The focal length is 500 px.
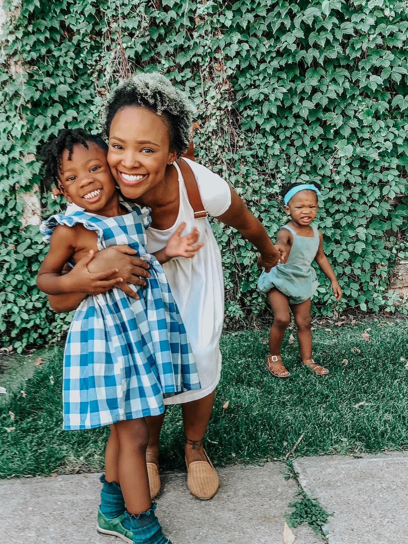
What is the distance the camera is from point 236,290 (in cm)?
437

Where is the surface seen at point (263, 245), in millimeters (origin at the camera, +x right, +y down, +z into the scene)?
(304, -135, 2545)

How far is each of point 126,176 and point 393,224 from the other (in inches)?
127

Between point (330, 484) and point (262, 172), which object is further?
point (262, 172)

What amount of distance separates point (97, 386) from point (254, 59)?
10.4 ft

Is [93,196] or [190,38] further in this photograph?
[190,38]

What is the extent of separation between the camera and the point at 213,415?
290 cm

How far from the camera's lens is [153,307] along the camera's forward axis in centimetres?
190

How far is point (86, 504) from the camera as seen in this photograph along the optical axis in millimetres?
2245

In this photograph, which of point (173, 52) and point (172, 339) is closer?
point (172, 339)

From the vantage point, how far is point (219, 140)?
4109 mm

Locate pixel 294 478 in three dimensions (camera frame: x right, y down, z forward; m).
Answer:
(0.43, 0.98, 2.37)

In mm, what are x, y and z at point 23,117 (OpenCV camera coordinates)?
(-1391, -1189, 3837)

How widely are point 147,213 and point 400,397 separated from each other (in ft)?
6.63

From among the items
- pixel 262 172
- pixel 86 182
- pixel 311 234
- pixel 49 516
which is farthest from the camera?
pixel 262 172

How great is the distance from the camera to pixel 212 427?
9.02ft

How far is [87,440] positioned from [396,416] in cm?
174

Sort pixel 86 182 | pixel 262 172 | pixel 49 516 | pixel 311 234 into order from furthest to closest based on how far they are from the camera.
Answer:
pixel 262 172, pixel 311 234, pixel 49 516, pixel 86 182

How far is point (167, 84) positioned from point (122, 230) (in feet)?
2.01

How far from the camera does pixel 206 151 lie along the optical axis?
4.16m

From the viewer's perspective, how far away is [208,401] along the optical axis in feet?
7.54

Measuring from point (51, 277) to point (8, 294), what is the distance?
242 centimetres

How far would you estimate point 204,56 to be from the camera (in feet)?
13.0
